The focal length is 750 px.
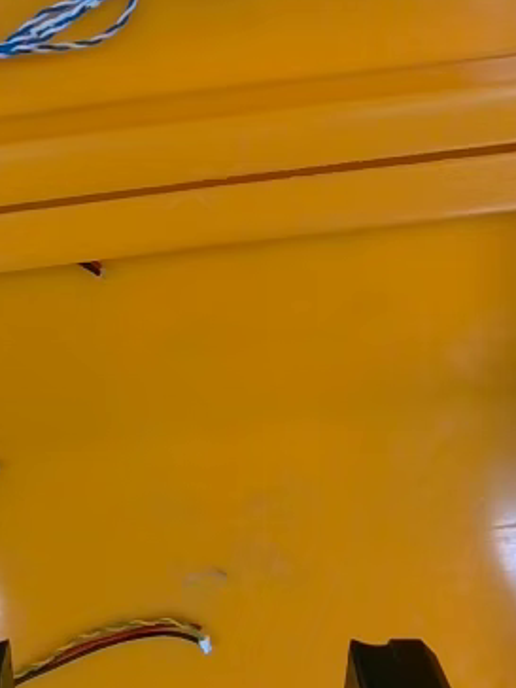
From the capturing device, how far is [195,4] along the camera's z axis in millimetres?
227

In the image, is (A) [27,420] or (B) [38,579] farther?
(B) [38,579]

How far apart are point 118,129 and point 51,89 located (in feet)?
0.219

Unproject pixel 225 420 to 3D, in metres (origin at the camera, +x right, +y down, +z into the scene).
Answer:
(-0.012, 0.028, 0.276)

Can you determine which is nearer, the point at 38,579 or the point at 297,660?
the point at 38,579

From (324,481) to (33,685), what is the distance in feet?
0.486

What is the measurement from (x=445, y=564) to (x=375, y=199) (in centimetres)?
17.8

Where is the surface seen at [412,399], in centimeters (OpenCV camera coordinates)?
(5.6, 2.0, 28.3)

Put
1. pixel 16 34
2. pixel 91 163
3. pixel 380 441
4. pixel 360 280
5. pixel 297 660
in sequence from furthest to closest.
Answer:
pixel 297 660 > pixel 380 441 > pixel 360 280 > pixel 16 34 > pixel 91 163

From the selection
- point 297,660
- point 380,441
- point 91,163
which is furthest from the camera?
point 297,660

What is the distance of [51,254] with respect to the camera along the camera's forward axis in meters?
0.184

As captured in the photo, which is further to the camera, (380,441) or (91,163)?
(380,441)

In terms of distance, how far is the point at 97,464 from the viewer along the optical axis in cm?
27.6

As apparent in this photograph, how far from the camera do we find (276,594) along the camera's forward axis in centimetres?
30.5

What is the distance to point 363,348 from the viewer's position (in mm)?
273

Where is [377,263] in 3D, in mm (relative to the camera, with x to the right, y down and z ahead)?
(41, -28, 263)

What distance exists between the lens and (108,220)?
182mm

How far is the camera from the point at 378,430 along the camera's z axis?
285 mm

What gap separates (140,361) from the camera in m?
0.265

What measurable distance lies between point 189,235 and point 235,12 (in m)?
0.089

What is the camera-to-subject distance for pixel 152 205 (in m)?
0.182

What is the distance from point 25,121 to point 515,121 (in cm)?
14.4

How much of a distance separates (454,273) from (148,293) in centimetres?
10.7
